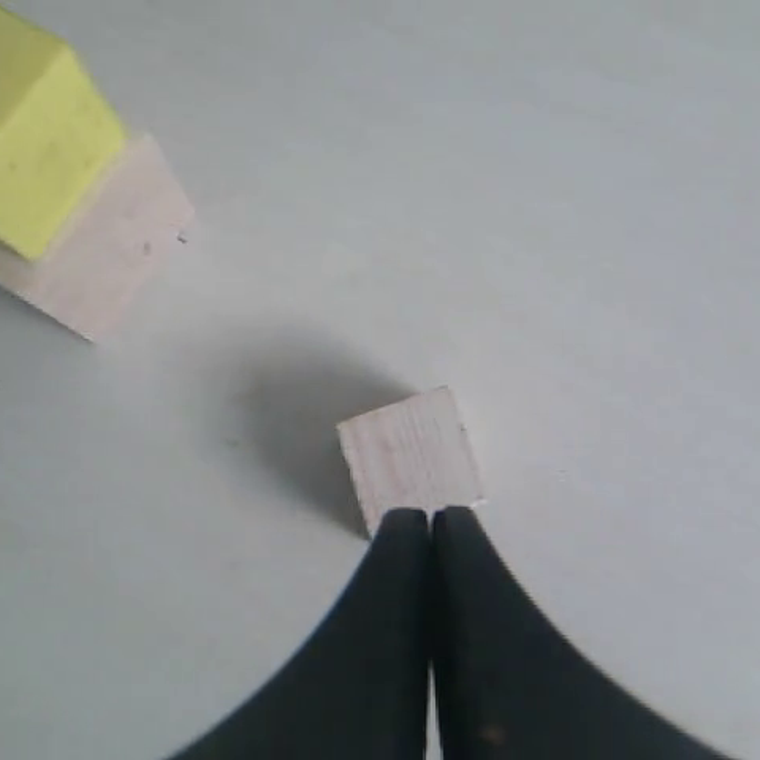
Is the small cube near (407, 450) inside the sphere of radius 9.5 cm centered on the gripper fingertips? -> No
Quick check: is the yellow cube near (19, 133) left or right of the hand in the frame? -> left
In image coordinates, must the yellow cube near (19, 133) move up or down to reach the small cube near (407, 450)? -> down
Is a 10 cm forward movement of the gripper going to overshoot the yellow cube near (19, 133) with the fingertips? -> No
